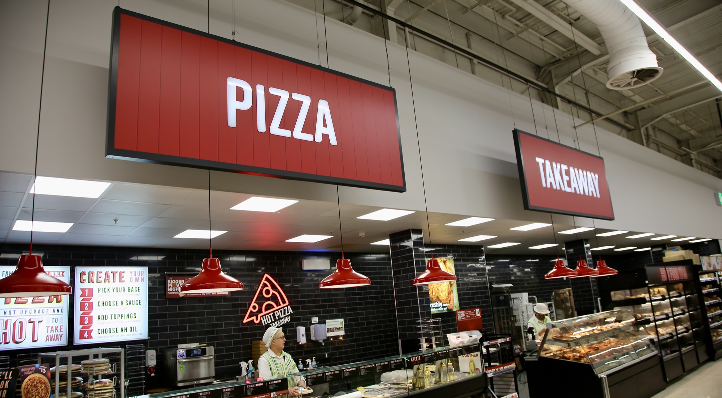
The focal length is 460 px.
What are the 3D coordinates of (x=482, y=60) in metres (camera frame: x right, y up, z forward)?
(2.03, 2.31, 7.70)

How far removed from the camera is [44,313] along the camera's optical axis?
5930 mm

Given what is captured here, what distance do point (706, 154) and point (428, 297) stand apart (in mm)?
18382

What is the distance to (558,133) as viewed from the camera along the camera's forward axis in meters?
9.68

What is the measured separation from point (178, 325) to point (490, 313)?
22.3ft

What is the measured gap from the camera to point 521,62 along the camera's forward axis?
11.6 metres

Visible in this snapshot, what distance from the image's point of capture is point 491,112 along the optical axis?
8.20 metres

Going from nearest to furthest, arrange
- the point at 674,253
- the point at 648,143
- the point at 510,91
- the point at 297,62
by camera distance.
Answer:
1. the point at 297,62
2. the point at 510,91
3. the point at 674,253
4. the point at 648,143

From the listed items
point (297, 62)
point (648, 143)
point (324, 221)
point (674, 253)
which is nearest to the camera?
point (297, 62)

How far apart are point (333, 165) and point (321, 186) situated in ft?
2.20

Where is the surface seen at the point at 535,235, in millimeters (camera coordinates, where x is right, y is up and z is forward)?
(3800, -803, 10031)

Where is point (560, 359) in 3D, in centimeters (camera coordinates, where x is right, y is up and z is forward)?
(263, -212, 606)

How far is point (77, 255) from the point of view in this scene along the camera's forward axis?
6422mm

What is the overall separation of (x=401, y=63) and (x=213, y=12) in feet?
9.38

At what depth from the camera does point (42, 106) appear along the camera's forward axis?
3623mm

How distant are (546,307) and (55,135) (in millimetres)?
7382

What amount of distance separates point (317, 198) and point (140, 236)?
9.06 feet

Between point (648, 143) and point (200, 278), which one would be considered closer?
point (200, 278)

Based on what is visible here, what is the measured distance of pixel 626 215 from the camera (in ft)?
35.0

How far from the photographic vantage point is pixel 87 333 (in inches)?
246

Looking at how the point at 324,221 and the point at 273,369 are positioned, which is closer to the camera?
the point at 273,369

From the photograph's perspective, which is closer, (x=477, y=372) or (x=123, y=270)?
(x=477, y=372)

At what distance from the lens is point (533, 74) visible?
1193 cm
